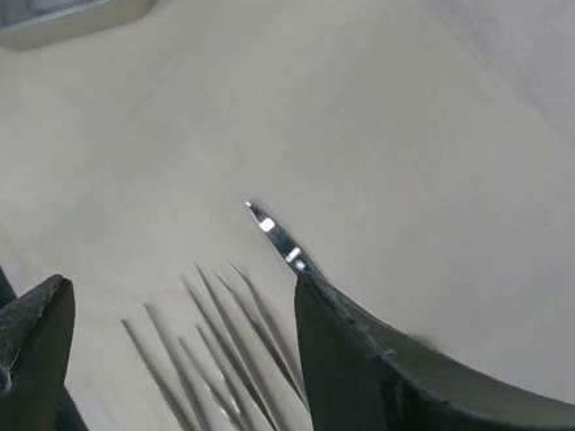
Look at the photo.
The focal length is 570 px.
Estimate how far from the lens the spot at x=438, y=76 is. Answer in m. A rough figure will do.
Roughly 0.31 m from the viewpoint.

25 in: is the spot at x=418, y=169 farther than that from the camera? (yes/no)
no

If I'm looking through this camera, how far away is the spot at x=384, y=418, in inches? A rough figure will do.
About 3 in.

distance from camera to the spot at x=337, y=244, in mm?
Estimated at 318 mm.

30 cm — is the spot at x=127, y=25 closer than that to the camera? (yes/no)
no

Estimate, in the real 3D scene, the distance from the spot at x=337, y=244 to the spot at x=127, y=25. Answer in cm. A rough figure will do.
21 cm

